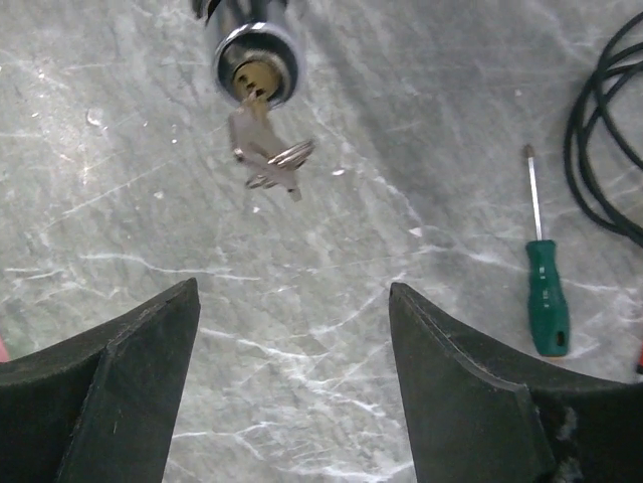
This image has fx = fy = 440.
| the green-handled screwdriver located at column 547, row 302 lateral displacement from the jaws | 7.1 inches right |
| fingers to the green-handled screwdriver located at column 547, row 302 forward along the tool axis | 3.5 inches |
